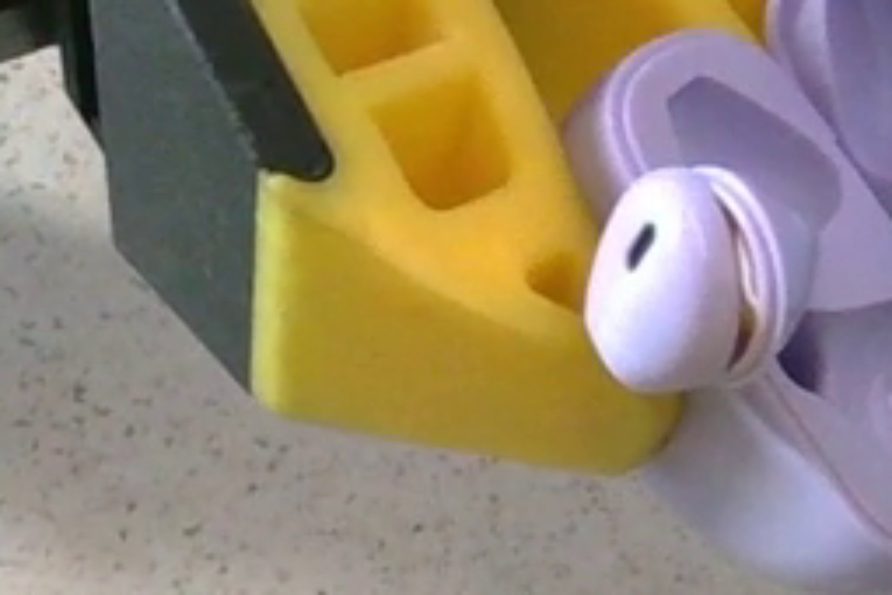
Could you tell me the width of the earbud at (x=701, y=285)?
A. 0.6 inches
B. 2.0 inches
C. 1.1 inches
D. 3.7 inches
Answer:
A. 0.6 inches
